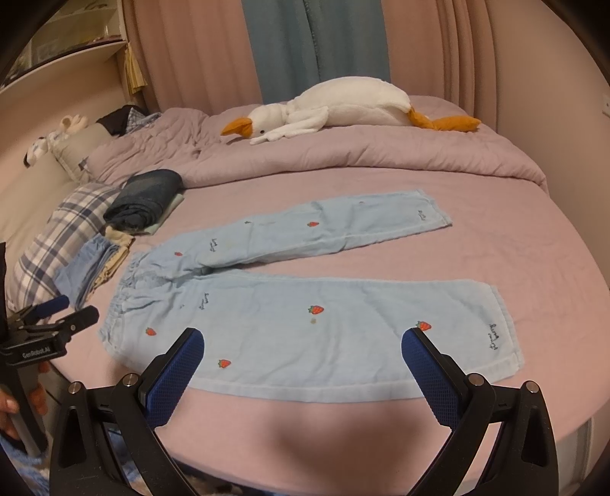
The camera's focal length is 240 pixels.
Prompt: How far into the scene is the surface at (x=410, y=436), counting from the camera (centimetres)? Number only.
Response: 17.6

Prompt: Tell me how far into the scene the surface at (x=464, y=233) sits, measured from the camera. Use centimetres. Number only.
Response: 36.1

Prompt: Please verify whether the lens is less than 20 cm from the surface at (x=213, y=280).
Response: Nope

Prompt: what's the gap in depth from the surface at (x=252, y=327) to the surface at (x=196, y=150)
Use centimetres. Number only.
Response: 48.6

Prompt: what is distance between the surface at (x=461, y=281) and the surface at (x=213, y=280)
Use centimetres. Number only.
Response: 40.0

